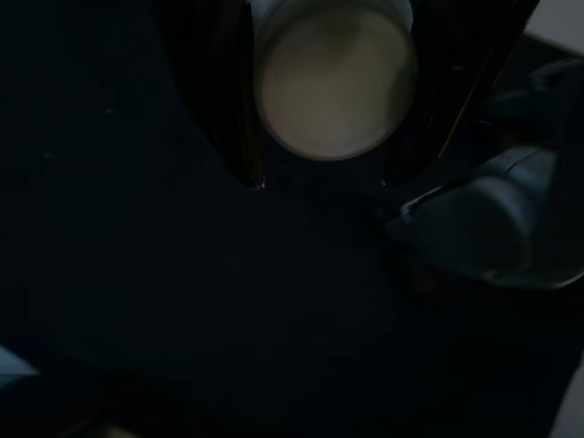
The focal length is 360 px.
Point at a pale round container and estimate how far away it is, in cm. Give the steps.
Location: (333, 78)
Edge pixels: (254, 80), (415, 80)
Size in pixels = 415 - 254 = 161 px
Real size: about 3.4 cm
Distance from the camera = focal length * real size / size in pixels = 360 * 3.4 / 161 = 7.6 cm
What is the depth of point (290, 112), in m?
0.078
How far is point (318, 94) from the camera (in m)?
0.076
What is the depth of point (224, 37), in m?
0.066
